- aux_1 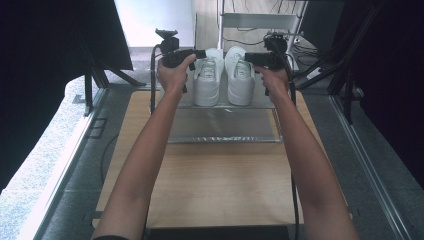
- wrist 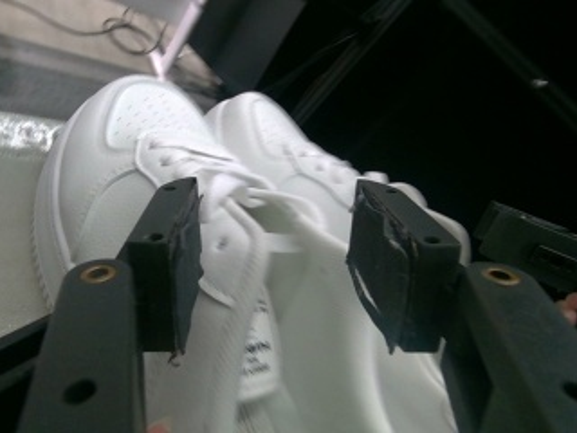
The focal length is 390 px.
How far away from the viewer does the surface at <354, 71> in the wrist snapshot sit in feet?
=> 4.9
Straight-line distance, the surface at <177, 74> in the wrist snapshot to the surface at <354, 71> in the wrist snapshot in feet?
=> 3.0
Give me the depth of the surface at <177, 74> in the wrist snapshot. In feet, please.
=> 6.3
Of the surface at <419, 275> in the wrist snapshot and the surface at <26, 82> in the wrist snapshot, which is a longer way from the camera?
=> surface at <26, 82> in the wrist snapshot
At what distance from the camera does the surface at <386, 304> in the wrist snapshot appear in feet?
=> 0.3
